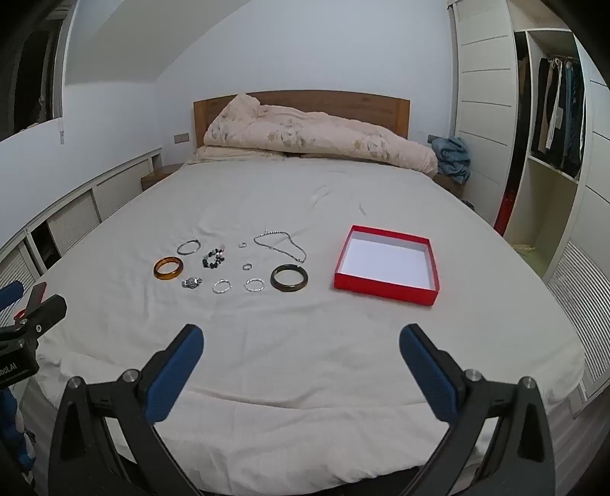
How far off is pixel <132, 305> from whoever took this picture?
Options: 67.3 centimetres | 38.7 centimetres | 22.2 centimetres
Answer:
38.7 centimetres
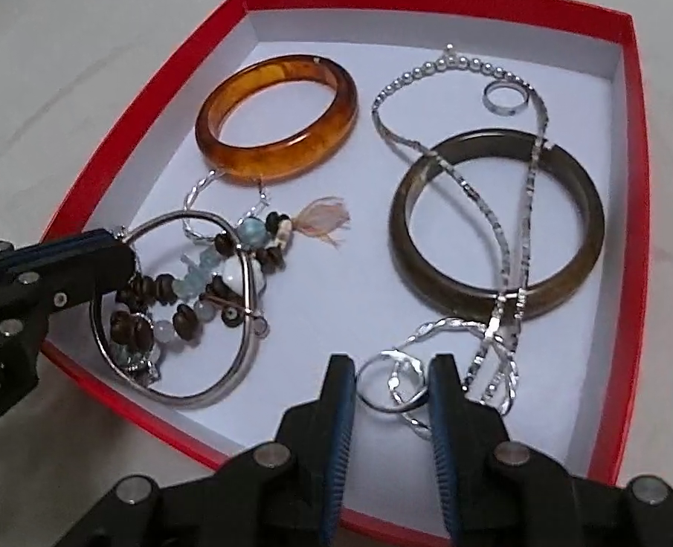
How far off is pixel <529, 496> from whoever took this picture?
Options: 22.0 centimetres | 3.4 centimetres | 11.8 centimetres | 6.4 centimetres
Answer:
6.4 centimetres
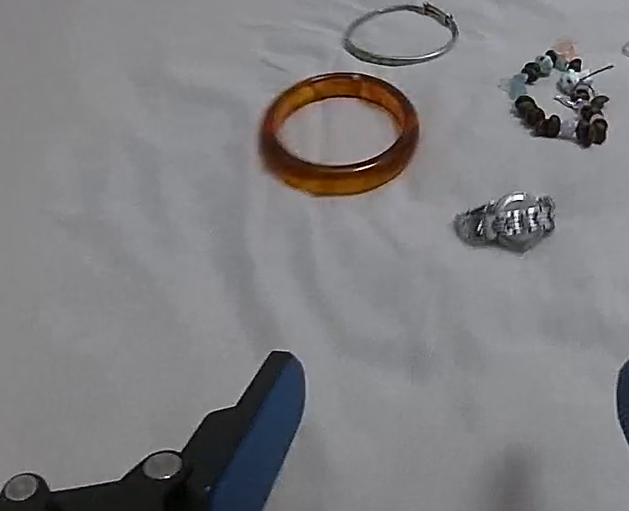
How far off is pixel <164, 215> from whoever took this picture?
Options: 23.8 centimetres | 39.8 centimetres
Answer:
23.8 centimetres
